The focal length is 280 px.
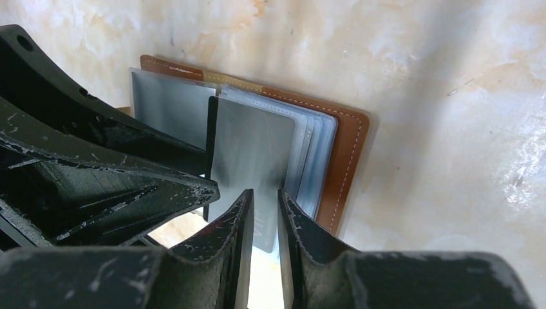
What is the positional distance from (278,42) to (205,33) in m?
0.051

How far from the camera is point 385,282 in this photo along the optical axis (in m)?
0.031

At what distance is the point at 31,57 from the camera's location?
129mm

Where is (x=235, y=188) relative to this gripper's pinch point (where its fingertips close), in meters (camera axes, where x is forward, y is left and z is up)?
(0.019, 0.019, 0.001)

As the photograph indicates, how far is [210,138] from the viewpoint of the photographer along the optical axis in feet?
0.546

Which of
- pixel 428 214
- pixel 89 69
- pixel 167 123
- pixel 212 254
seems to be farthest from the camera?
pixel 89 69

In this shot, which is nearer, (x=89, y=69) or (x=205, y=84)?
(x=205, y=84)

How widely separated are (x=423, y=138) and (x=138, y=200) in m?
0.139

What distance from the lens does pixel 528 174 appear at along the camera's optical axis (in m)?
0.102

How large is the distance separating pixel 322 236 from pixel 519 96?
0.283 ft

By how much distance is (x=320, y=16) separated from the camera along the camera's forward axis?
126 millimetres

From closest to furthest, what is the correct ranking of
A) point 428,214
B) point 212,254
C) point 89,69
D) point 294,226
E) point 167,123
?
point 212,254 → point 294,226 → point 428,214 → point 167,123 → point 89,69

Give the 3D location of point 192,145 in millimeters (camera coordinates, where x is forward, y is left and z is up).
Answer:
(175, 51, 7)

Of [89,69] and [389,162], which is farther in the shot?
[89,69]

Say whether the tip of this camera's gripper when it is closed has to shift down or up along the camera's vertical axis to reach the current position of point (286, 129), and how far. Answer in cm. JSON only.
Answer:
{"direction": "up", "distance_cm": 3.4}

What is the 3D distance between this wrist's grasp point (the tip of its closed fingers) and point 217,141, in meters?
0.044

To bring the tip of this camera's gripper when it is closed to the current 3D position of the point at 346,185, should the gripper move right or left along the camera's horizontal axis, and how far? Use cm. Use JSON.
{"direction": "right", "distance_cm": 4.1}

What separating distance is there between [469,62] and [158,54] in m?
0.178

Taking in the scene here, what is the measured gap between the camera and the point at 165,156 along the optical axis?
0.553 ft

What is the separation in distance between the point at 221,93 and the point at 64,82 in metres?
0.079

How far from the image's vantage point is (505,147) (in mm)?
103

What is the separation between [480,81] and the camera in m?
0.102

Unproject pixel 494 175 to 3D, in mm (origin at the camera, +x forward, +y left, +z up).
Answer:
(107, -87, -7)

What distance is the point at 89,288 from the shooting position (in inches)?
1.20

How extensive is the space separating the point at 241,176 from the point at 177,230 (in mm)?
109

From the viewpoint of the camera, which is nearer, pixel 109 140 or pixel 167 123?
pixel 109 140

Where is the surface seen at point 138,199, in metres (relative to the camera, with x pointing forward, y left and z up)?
(0.141, 0.068, -0.022)
